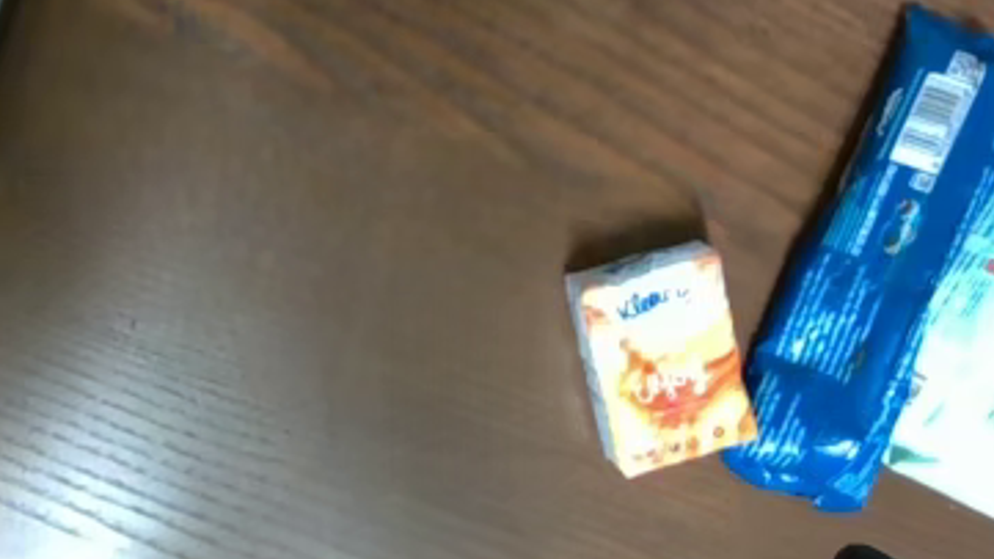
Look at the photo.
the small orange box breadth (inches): 2.2
